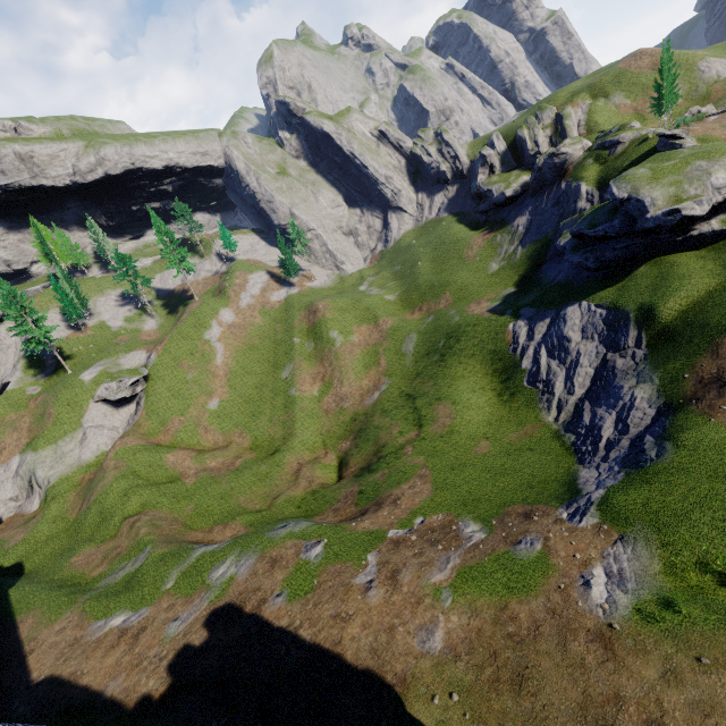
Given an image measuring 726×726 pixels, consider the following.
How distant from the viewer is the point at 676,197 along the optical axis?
28.5m

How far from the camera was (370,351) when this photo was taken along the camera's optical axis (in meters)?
53.5

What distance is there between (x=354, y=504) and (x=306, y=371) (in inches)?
1009

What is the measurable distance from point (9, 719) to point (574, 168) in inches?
2819

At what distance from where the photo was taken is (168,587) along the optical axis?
83.8ft

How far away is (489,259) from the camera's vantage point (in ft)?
184

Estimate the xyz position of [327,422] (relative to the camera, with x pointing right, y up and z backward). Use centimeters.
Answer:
(-467, -779, -4747)

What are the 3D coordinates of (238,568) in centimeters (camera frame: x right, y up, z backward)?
(-851, -1411, -2488)

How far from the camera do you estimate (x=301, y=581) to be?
877 inches

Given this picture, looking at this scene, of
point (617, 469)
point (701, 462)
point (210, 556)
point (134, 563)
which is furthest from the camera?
point (134, 563)

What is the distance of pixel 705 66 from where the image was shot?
53.1m

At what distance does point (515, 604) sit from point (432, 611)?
13.0ft

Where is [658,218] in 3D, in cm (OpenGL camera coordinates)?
(2320, 1136, -2850)

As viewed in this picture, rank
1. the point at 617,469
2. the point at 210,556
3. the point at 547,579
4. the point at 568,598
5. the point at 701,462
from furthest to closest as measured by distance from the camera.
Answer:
the point at 210,556 → the point at 617,469 → the point at 701,462 → the point at 547,579 → the point at 568,598

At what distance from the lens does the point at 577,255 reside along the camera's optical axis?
37.8 m

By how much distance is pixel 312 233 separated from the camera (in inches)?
2936

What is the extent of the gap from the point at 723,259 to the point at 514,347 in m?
17.1

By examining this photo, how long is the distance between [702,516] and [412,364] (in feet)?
109

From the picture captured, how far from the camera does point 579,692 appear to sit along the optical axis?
43.4ft

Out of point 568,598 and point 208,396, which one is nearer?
point 568,598

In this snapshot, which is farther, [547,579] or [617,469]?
[617,469]

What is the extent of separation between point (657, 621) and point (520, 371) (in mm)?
25065
